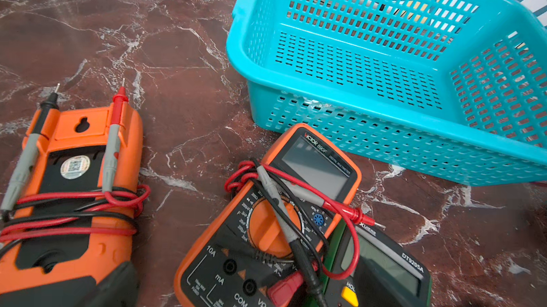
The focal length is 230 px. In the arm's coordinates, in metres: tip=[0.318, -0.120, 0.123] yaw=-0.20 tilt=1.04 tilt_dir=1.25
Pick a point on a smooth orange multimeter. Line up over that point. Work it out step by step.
Smooth orange multimeter: pixel (223, 280)
Going straight down, the gripper lands at: (223, 279)
Gap right in the picture ~ -0.001 m
Gap up in the picture ~ -0.001 m
Picture right, in the arm's axes = (cos(yaw), sin(yaw)) = (cos(-0.20), sin(-0.20)) = (0.980, -0.199)
Picture up, in the arm's axes = (-sin(yaw), cos(yaw)) = (0.199, 0.980)
Move = gap right * picture right + gap up * picture up = -0.001 * (0.980, -0.199) + (-0.001) * (0.199, 0.980) = (-0.001, -0.001) m
Target = tip + move = (0.318, -0.120) + (-0.001, -0.001) = (0.317, -0.121) m
Length of the move = sqrt((-0.001)**2 + (-0.001)**2) = 0.001 m
Lined up already (within 0.02 m)? 0.001 < 0.02, so yes
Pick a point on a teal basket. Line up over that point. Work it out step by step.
Teal basket: pixel (372, 49)
Going straight down, the gripper lands at: (223, 279)
Gap right in the picture ~ 0.224 m
Gap up in the picture ~ 0.303 m
Picture right, in the arm's axes = (cos(yaw), sin(yaw)) = (cos(-0.20), sin(-0.20)) = (0.980, -0.199)
Picture up, in the arm's axes = (-sin(yaw), cos(yaw)) = (0.199, 0.980)
Move = gap right * picture right + gap up * picture up = 0.224 * (0.980, -0.199) + 0.303 * (0.199, 0.980) = (0.280, 0.252) m
Target = tip + move = (0.318, -0.120) + (0.280, 0.252) = (0.598, 0.132) m
Length of the move = sqrt(0.280**2 + 0.252**2) = 0.377 m
Lined up already (within 0.02 m)? 0.377 >= 0.02, so no
